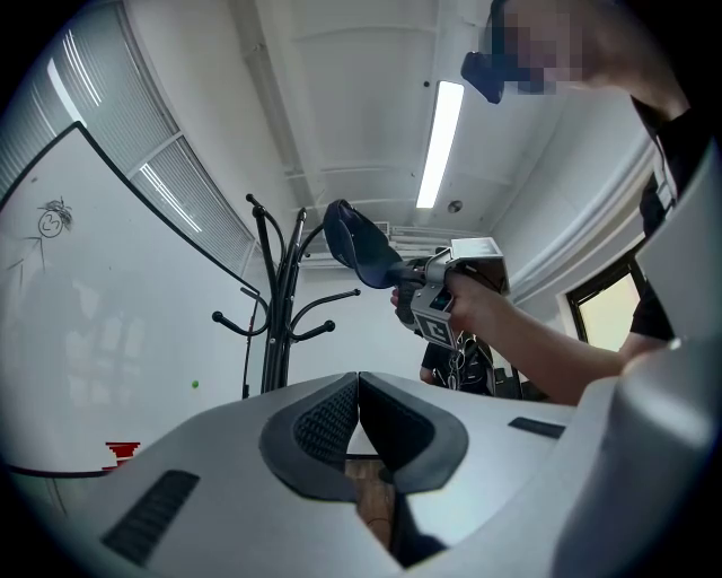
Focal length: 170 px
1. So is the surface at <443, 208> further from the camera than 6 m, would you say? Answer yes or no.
no
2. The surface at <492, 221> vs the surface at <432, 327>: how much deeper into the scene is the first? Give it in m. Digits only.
2.27
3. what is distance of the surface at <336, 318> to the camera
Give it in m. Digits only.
2.52
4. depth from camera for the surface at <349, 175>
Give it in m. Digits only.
2.12
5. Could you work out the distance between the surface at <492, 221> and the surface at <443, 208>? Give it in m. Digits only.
1.02
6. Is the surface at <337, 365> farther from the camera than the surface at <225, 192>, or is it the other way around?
surface at <337, 365>
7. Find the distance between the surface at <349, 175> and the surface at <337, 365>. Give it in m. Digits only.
2.61
